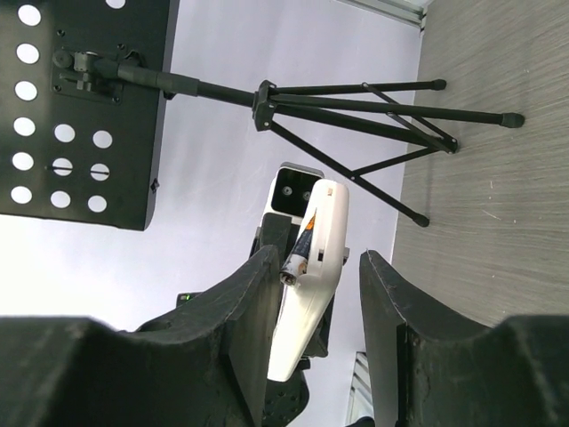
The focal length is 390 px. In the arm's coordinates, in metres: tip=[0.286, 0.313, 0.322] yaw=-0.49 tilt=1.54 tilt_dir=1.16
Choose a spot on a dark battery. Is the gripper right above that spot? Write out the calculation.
Dark battery: pixel (300, 250)
Spot straight below the gripper: (318, 258)
Offset right in the picture: about -0.005 m
Offset up in the picture: about 0.004 m
Picture right, in the arm's axes = (cos(yaw), sin(yaw)) = (cos(-0.49), sin(-0.49)) = (0.882, -0.471)
Picture up, in the arm's axes = (-sin(yaw), cos(yaw)) = (0.471, 0.882)
Move = offset right * picture right + offset up * picture up = -0.005 * (0.882, -0.471) + 0.004 * (0.471, 0.882) = (-0.003, 0.006) m
New position = tip + move = (0.286, 0.313) + (-0.003, 0.006) = (0.283, 0.319) m
Length of the move = sqrt((-0.003)^2 + 0.006^2) = 0.007 m
Lined up (within 0.02 m)? 0.007 < 0.02, so yes
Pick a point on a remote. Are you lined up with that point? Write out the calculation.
Remote: pixel (316, 285)
Spot straight below the gripper: (318, 258)
Offset right in the picture: about -0.003 m
Offset up in the picture: about -0.009 m
Picture right, in the arm's axes = (cos(yaw), sin(yaw)) = (cos(-0.49), sin(-0.49)) = (0.882, -0.471)
Picture up, in the arm's axes = (-sin(yaw), cos(yaw)) = (0.471, 0.882)
Move = offset right * picture right + offset up * picture up = -0.003 * (0.882, -0.471) + (-0.009) * (0.471, 0.882) = (-0.007, -0.007) m
New position = tip + move = (0.286, 0.313) + (-0.007, -0.007) = (0.279, 0.306) m
Length of the move = sqrt((-0.007)^2 + (-0.007)^2) = 0.010 m
Lined up (within 0.02 m)? 0.010 < 0.02, so yes
